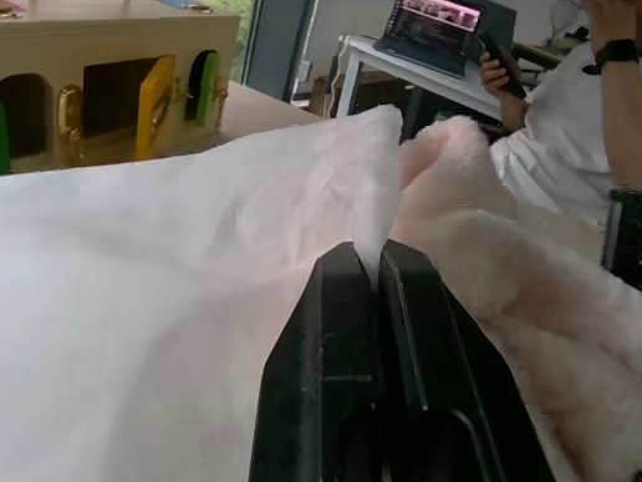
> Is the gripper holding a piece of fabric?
Yes, the gripper has the edge of some white fabric between its jaws.
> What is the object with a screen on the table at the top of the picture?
An open laptop.
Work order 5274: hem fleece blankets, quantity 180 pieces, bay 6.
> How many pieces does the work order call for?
The work order calls for 180 pieces.
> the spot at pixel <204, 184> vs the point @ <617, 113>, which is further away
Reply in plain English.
Probably the point @ <617, 113>.
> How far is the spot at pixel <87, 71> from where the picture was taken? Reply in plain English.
That's 35.7 cm.
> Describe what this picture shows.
A black gripper pinches white fabric beside fluffy pale pink material, with a wooden box with small colored doors on the left and someone holding a phone near a table in the background.
